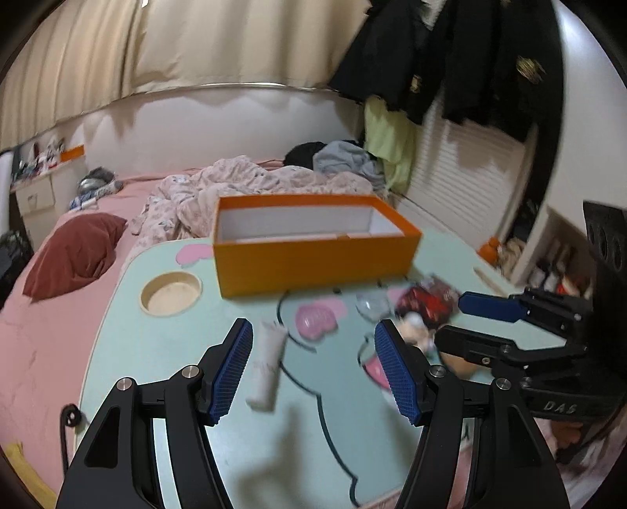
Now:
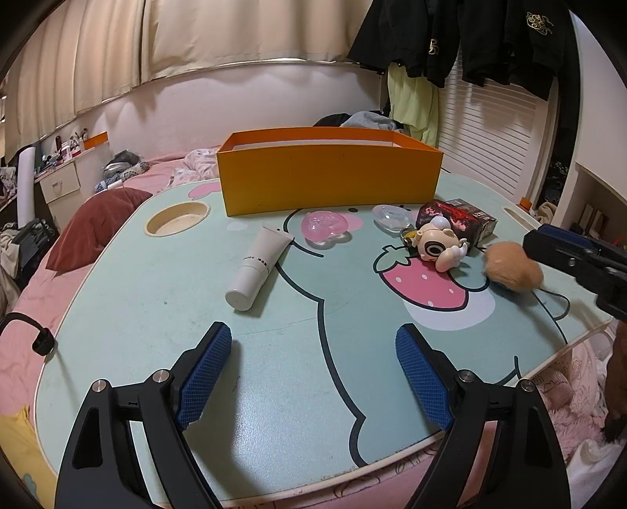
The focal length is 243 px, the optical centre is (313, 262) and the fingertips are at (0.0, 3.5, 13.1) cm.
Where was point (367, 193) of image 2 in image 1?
[350, 275]
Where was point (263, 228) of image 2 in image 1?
[262, 325]
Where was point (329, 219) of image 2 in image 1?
[319, 315]
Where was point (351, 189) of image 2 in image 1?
[336, 273]
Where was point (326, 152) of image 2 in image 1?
[318, 246]
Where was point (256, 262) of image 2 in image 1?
[265, 368]
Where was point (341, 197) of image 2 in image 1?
[326, 280]
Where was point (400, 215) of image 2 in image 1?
[379, 304]
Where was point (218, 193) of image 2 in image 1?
[207, 264]
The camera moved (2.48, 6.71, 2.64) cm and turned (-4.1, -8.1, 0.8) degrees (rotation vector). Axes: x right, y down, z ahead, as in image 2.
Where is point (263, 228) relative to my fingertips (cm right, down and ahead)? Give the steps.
Same point in image 1: (262, 325)
Lens distortion: small
With the camera's turn undone = (262, 325) rotated by (4.1, 8.1, -0.8) degrees = (298, 306)
Disparity in y = 306 - 228 = 78 px
Pixels from centre = 306 - 262 = 44 px
Depth = (focal length × move down - pixels from centre × move ahead) / disparity = (243 × 6.71 - 44 × 2.64) / 78 = (1630.53 - 116.16) / 78 = 1514.37 / 78 = 19.4 cm
Right of the camera = (x - centre x) × depth / focal length = (263 - 313) × 19.4 / 243 = -4.0 cm
Down from the camera = (y - centre y) × depth / focal length = (228 - 262) × 19.4 / 243 = -2.7 cm
Offset = (right, down, depth) - fingertips = (-4.0, -2.7, 19.4) - (0.0, 3.5, 13.1) = (-4.0, -6.2, 6.3) cm
Between the fingers? no
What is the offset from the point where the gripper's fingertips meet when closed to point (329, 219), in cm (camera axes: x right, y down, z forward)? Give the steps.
Same point in image 1: (319, 315)
Lens distortion: small
With the camera's turn undone = (319, 315) rotated by (4.1, 8.1, -0.8) degrees = (354, 297)
Disparity in y = 297 - 219 = 78 px
Pixels from centre = 297 - 262 = 35 px
Depth = (focal length × move down - pixels from centre × move ahead) / disparity = (243 × 6.71 - 35 × 2.64) / 78 = (1630.53 - 92.4) / 78 = 1538.13 / 78 = 19.7 cm
Right of the camera = (x - centre x) × depth / focal length = (329 - 313) × 19.7 / 243 = 1.3 cm
Down from the camera = (y - centre y) × depth / focal length = (219 - 262) × 19.7 / 243 = -3.5 cm
Offset = (right, down, depth) - fingertips = (1.3, -3.5, 19.7) - (0.0, 3.5, 13.1) = (1.3, -7.0, 6.6) cm
Between the fingers? no
